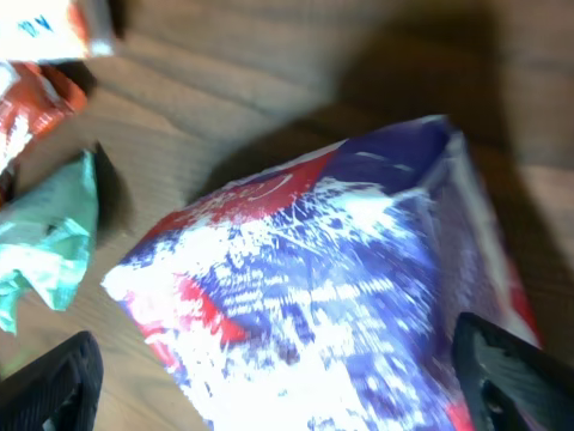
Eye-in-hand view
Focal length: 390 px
Query: Out of the spot at column 405, row 399 and the spot at column 563, row 199, which is closer in?
A: the spot at column 563, row 199
B: the spot at column 405, row 399
Result: B: the spot at column 405, row 399
Query: depth from camera for the spot at column 187, row 301
A: 0.065 m
B: 0.035 m
C: 0.121 m
D: 0.225 m
Result: C: 0.121 m
Query: If I drew a straight line from the spot at column 187, row 301 to the spot at column 249, row 237, how long would it be?
A: 0.020 m
B: 0.054 m
C: 0.033 m
D: 0.088 m
Result: C: 0.033 m
Query: what depth is the spot at column 249, row 237 at
A: 0.107 m
B: 0.054 m
Result: A: 0.107 m
Query: camera to the spot at column 254, row 195 distance pls
A: 0.115 m
B: 0.170 m
Result: A: 0.115 m
